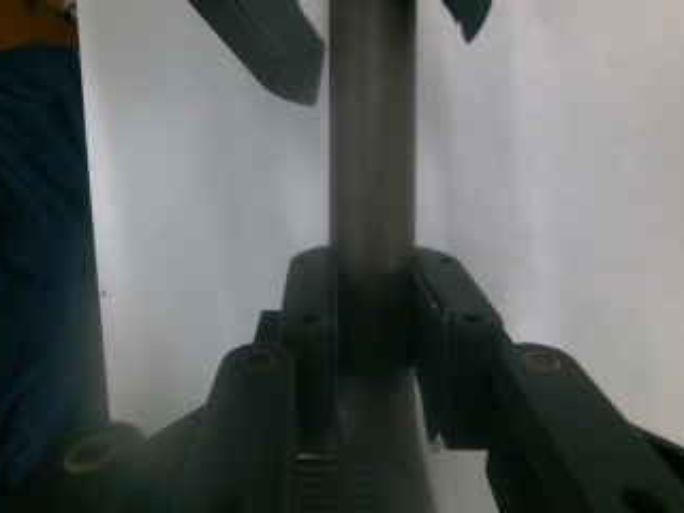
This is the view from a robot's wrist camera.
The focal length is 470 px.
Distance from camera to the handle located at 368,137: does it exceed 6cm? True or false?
true
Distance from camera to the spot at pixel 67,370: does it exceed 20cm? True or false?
true
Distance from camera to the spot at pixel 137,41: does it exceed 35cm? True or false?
false
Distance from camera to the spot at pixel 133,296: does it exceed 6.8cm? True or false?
true
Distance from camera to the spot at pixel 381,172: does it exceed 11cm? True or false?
false
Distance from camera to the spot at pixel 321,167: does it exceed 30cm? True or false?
false
